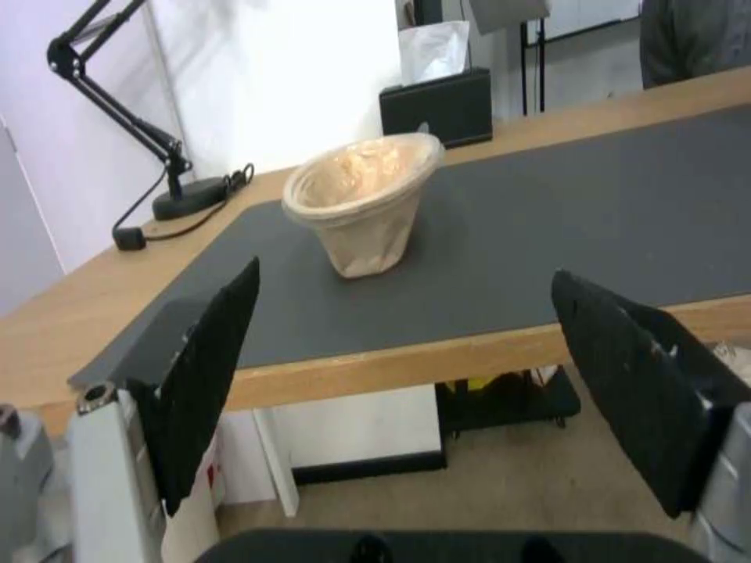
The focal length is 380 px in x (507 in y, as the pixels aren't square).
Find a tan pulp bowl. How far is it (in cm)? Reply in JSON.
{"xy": [364, 199], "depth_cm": 28.5}
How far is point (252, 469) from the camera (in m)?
1.20
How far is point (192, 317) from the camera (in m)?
0.10
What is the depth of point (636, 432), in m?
0.09
